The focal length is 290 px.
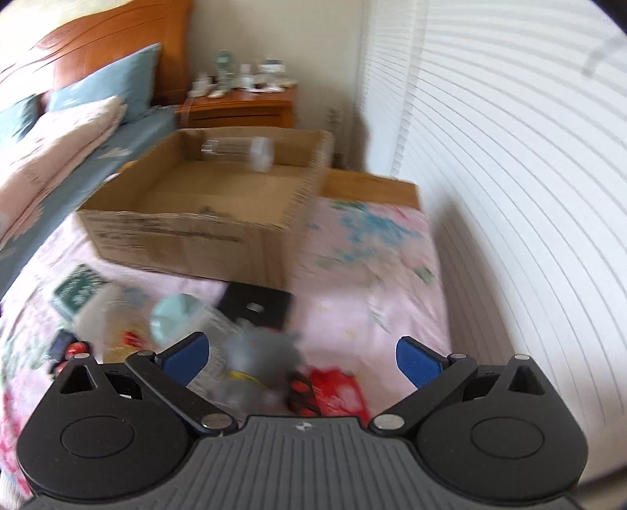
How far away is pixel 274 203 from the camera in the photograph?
359 mm

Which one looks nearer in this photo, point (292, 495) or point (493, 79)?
point (292, 495)

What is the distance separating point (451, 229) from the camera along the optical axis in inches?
18.51

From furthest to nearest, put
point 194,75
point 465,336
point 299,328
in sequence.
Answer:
1. point 194,75
2. point 465,336
3. point 299,328

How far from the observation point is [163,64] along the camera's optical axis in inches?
37.75

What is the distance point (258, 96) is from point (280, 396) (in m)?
1.16

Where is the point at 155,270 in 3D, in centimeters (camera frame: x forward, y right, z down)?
(29.0, -16.1, 0.1)

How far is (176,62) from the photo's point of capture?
3.173ft

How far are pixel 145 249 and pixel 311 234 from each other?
0.603 feet

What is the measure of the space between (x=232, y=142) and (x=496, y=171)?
1.246ft

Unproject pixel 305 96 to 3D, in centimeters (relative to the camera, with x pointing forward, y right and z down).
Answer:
(130.1, 0.6, -87.9)

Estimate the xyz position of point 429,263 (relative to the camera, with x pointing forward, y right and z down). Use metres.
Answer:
(0.304, 0.139, -0.007)

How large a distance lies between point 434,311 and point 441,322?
13 millimetres

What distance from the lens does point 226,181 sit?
15.63 inches

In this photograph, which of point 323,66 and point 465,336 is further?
point 323,66

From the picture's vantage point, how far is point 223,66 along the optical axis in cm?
102.9

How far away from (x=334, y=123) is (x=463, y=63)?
1.15 metres

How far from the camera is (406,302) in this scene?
261mm

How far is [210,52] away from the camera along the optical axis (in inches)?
42.56

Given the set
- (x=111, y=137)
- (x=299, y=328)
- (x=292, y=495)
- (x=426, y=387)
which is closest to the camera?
(x=292, y=495)

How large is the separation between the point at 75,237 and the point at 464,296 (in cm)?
61.6

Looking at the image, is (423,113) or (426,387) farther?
(423,113)

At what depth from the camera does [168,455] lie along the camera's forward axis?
4.3 centimetres
